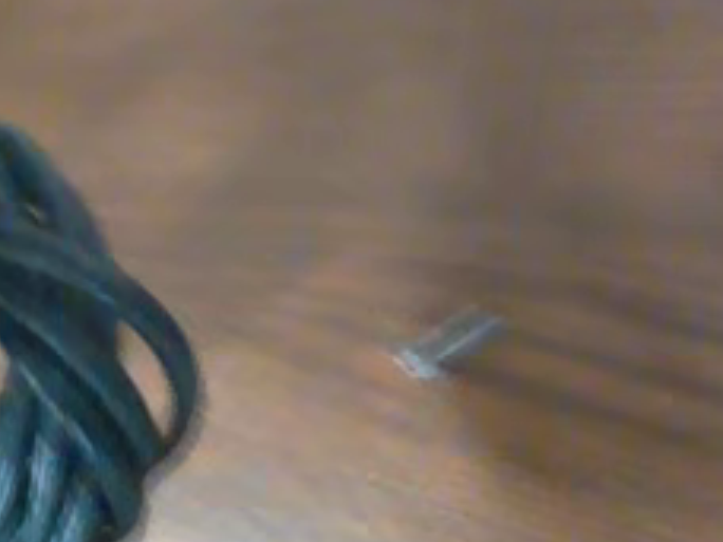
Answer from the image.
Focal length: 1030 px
In this photo, of point column 226, row 185 and point column 477, row 537, the one closer to the camera is point column 477, row 537.
In this photo, of point column 629, row 524 and point column 397, row 245, the one closer to the camera is point column 629, row 524.
Point column 680, row 318 sits 218 mm from the camera.
